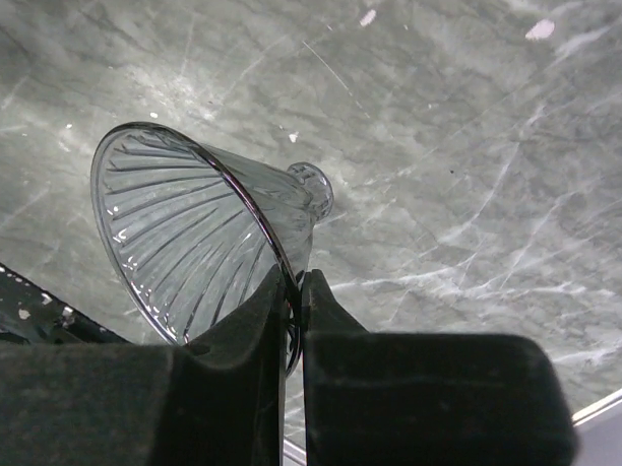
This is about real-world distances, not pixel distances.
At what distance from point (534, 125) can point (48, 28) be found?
9.93 inches

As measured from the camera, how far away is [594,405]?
0.261m

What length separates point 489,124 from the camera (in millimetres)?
191

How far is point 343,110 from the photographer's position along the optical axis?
201 mm

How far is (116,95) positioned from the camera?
21.8cm

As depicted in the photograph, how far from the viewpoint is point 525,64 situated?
17.7 centimetres

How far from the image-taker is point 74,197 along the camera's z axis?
255mm

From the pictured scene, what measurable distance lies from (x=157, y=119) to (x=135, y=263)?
8.6 cm

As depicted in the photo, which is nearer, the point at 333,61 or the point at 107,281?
the point at 333,61

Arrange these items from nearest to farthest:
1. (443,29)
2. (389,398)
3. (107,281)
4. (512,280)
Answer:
(389,398) < (443,29) < (512,280) < (107,281)

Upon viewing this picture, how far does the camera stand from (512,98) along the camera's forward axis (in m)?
0.184

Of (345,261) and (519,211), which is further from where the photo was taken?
(345,261)

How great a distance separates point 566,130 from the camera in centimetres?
18.7

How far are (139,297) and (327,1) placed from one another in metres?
0.161

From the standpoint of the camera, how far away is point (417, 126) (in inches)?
7.79

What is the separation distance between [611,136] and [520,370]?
0.672 ft

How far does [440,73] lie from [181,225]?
0.141 meters

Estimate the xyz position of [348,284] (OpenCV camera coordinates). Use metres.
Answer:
(0.023, 0.032, 0.249)

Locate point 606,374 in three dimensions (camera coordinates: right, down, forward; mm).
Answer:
(186, 89, 248)

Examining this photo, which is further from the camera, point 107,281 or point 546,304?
point 107,281

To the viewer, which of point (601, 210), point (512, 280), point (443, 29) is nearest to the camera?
point (443, 29)

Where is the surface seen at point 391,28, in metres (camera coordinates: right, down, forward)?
(0.037, -0.094, 0.180)

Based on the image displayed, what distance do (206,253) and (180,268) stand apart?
14 millimetres
